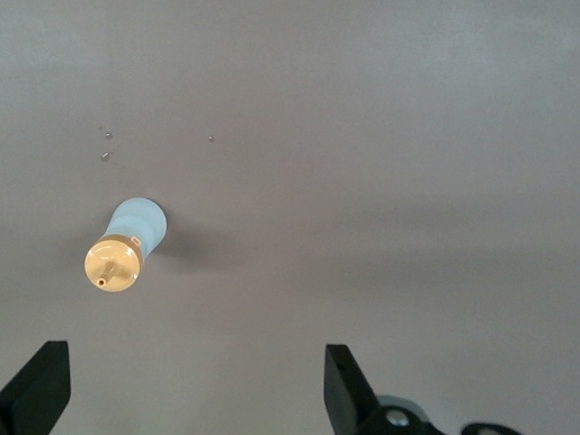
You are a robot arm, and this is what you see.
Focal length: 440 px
(1) Compute the depth of the bottle in camera coordinates. In mm, please.
Solution: 453
(2) How far should you strafe to line up with the bottle? In mm, please.
Solution: left: 85
